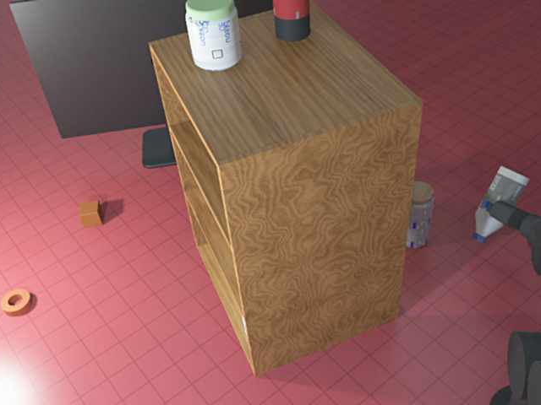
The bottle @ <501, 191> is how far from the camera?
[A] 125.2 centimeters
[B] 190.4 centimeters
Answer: A
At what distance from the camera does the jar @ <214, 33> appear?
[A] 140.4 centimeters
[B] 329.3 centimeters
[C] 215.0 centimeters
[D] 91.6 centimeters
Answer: D
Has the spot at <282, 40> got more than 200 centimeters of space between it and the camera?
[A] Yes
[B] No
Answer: B
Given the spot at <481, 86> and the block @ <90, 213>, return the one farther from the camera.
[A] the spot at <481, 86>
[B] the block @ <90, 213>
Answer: A
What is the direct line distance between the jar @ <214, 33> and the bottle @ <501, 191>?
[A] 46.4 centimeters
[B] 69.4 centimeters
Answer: B
